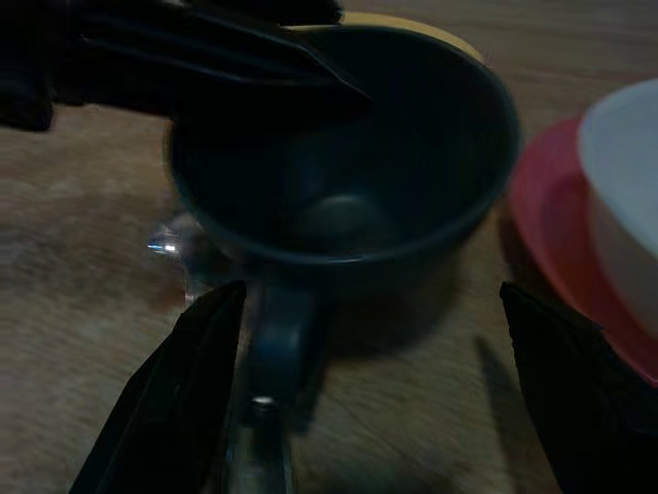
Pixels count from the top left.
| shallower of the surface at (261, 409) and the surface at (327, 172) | surface at (261, 409) |
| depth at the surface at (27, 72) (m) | 0.089 |
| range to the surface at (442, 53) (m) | 0.128 |
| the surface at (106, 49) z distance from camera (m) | 0.087 |
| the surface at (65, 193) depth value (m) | 0.190 |
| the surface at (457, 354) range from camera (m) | 0.135 |
